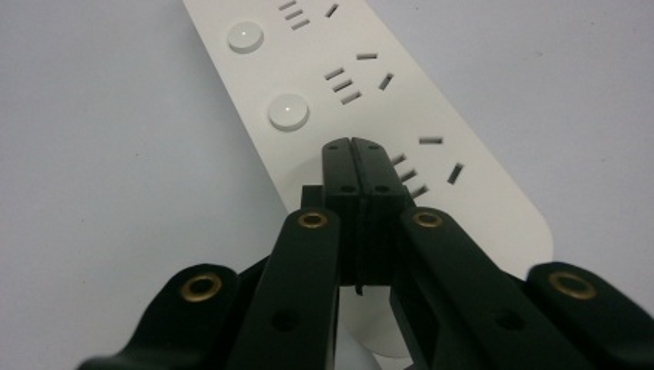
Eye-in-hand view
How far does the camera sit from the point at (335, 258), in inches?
2.5

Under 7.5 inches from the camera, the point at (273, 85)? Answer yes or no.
yes

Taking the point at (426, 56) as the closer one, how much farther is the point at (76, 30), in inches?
1.5

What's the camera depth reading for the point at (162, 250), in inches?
5.8

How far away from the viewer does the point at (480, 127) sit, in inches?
6.0

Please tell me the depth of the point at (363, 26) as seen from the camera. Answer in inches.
5.6

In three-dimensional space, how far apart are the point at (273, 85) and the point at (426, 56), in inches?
3.3

